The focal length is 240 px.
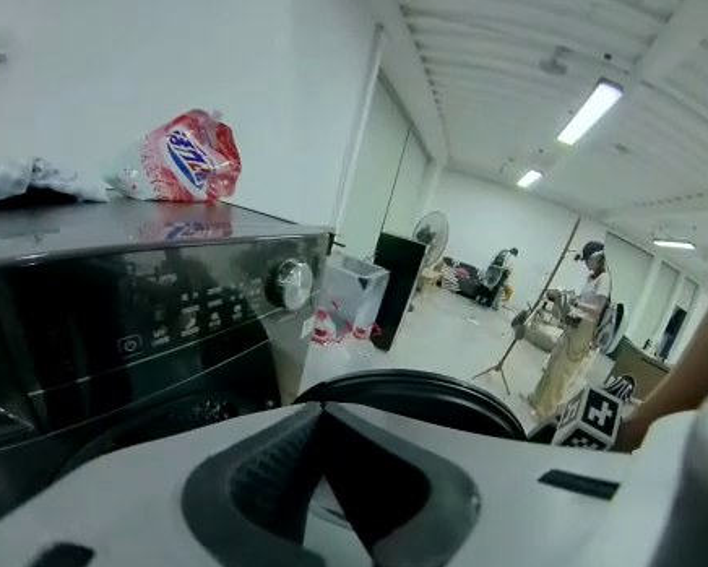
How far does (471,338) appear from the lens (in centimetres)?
299.7

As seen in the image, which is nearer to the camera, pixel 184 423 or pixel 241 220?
pixel 184 423

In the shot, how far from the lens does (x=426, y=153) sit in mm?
4273

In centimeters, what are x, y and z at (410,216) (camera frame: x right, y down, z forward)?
(107.7, -126.2, 458.4)

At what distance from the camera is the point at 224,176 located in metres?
0.45

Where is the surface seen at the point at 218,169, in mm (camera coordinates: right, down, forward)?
(-271, -235, 426)

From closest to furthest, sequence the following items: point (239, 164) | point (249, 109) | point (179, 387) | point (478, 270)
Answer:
point (179, 387) → point (239, 164) → point (249, 109) → point (478, 270)

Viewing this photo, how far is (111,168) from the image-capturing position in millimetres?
284

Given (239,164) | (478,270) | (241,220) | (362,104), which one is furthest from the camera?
(478,270)

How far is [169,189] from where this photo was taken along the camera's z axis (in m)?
0.34

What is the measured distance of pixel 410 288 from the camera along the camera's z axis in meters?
2.06

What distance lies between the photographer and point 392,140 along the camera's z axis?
8.989ft

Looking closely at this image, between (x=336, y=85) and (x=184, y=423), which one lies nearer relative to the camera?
(x=184, y=423)

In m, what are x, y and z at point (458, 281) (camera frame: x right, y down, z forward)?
(2.069, -0.033, 4.736)

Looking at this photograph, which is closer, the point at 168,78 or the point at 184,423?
the point at 184,423

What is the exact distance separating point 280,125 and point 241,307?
3.936 ft

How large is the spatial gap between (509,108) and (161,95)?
3.39m

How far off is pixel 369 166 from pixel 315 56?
55.00 inches

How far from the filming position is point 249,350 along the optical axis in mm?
274

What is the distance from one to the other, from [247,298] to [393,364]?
1.96 m

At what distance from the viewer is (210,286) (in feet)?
0.65

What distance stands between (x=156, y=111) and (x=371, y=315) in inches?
65.93

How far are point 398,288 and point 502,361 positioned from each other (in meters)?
1.36
